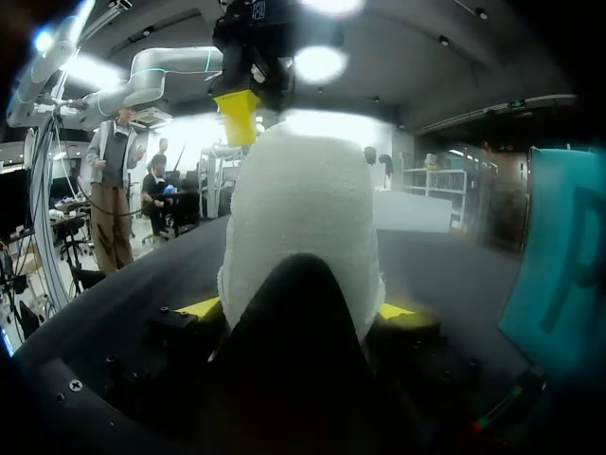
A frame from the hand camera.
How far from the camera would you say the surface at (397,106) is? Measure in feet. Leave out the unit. 12.4
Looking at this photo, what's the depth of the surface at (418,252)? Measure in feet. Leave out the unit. 1.0
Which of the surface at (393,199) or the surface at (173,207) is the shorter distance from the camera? surface at (393,199)
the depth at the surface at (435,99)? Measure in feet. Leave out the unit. 8.7
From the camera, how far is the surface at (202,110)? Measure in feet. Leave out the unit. 11.4
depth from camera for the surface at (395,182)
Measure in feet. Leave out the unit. 14.8
